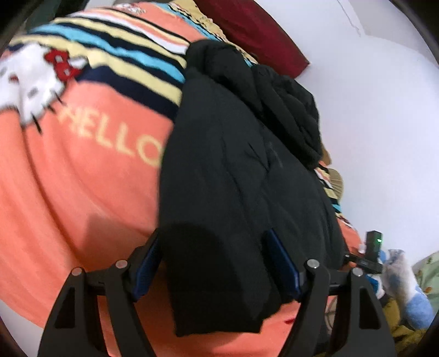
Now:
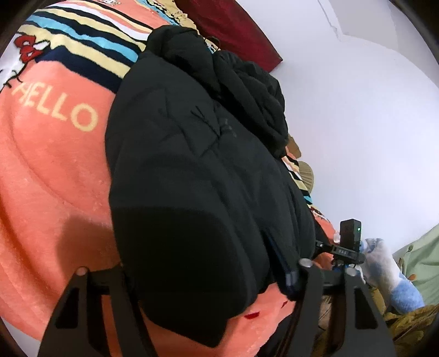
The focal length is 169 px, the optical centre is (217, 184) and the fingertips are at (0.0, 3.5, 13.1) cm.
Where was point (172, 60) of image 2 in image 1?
[217, 79]
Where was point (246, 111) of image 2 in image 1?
[287, 131]
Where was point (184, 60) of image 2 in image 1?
[229, 80]
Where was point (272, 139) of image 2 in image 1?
[309, 156]
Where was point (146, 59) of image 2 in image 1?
[196, 80]
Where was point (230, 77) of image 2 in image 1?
[271, 96]
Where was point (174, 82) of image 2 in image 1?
[229, 111]
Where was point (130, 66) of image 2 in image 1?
[180, 89]
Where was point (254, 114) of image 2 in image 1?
[294, 133]
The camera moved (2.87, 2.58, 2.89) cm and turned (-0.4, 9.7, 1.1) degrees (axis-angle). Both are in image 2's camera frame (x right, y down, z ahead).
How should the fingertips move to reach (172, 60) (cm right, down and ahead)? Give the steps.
Same point in image 1: (217, 79)
Lens distortion: too large to triangulate
Depth by eye ≈ 21.8 cm
Right of the camera ≈ -7.5 cm
Down from the camera ≈ -20.9 cm
Offset = (right, down, depth) - fingertips = (-7.5, -20.9, 21.8) - (0.0, 3.5, 13.1) = (-7.5, -24.4, 8.7) cm
If I closed now, would that point be between the fingertips? no
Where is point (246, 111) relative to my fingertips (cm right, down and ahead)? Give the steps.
Same point in image 1: (287, 131)
Lens distortion: significant, but it mostly cancels in the depth
With the camera's turn undone = (287, 131) rotated by (0.4, -9.7, -1.1) degrees = (255, 132)
Disparity in y = 132 - 111 = 21 px
Pixels from centre = 132 - 184 = -52 px
Depth = (focal length × move down - pixels from centre × move ahead) / disparity = (169 × 2.58 - (-52) × 2.89) / 21 = (436.02 - (-150.28)) / 21 = 586.3 / 21 = 27.9 cm
Right of the camera ≈ 5.3 cm
Down from the camera ≈ -13.2 cm
Offset = (right, down, depth) - fingertips = (5.3, -13.2, 27.9) - (0.0, 3.5, 13.1) = (5.3, -16.7, 14.8) cm
If I closed now, would that point be between the fingertips? no
